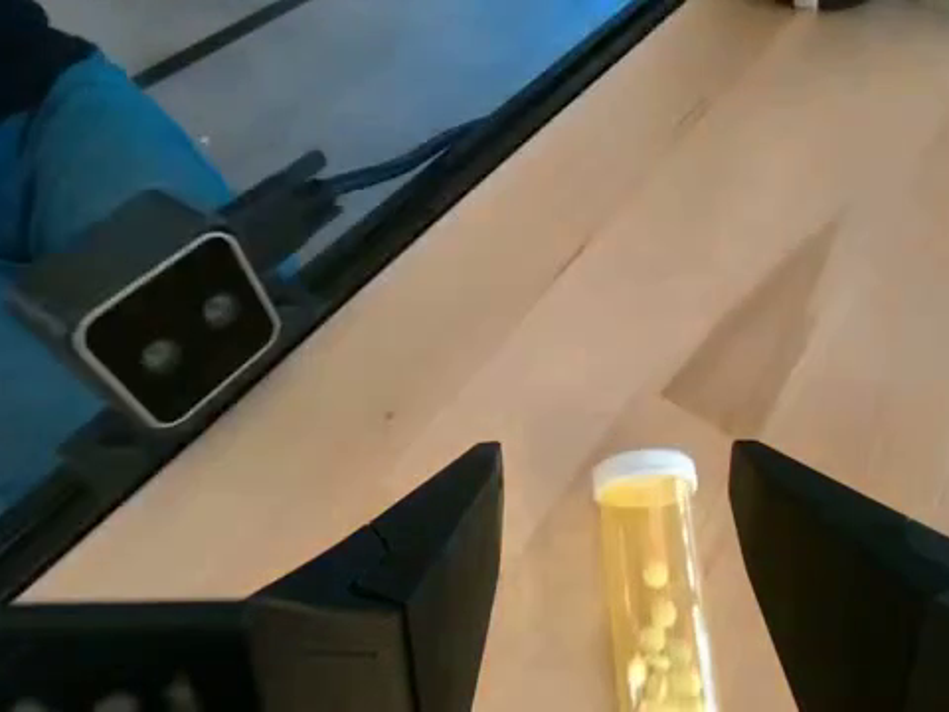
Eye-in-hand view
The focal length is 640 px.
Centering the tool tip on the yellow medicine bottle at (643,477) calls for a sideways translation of 1.0 centimeters to the right.
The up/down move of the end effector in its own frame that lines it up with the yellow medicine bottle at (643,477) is 3.4 centimeters down.
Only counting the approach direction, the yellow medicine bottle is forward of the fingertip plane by 5.2 centimeters.
